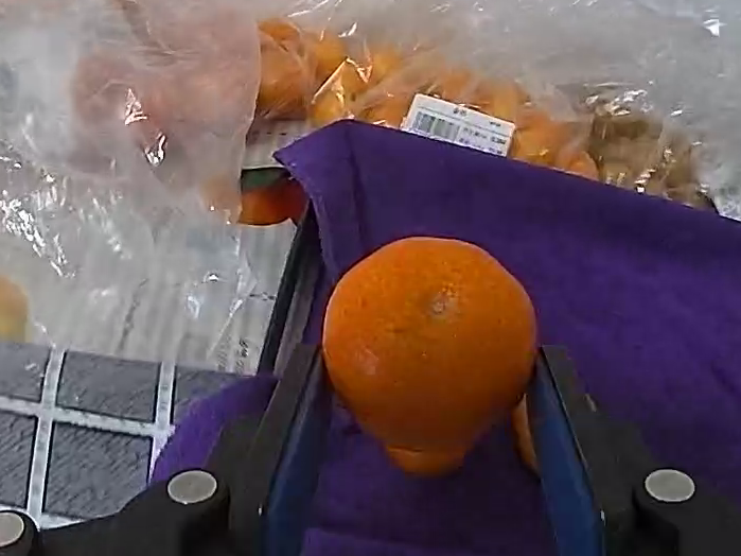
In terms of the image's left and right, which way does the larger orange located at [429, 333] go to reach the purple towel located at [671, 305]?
right
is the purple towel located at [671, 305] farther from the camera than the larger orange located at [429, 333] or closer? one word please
farther
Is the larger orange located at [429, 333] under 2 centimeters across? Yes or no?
No
